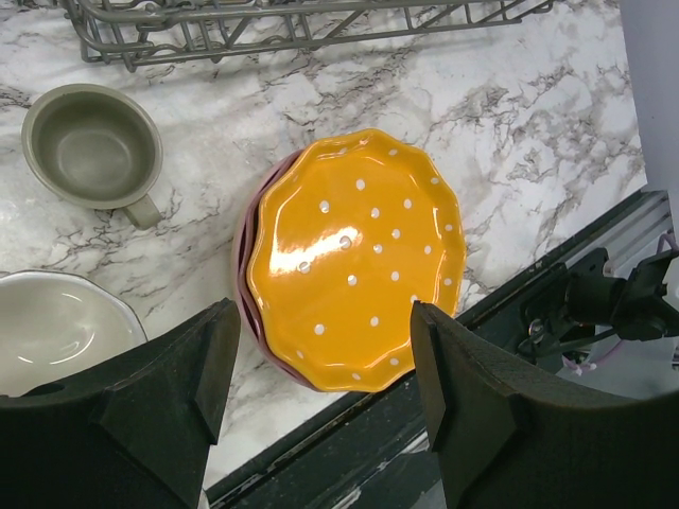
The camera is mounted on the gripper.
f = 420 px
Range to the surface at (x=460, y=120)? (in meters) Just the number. 0.442
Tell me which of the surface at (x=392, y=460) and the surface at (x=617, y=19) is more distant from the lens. surface at (x=617, y=19)
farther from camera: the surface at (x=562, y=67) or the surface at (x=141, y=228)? surface at (x=562, y=67)
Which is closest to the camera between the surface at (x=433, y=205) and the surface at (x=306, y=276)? surface at (x=306, y=276)
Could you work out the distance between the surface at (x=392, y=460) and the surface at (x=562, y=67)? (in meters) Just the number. 0.524
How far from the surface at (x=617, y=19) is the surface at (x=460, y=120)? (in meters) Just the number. 0.380
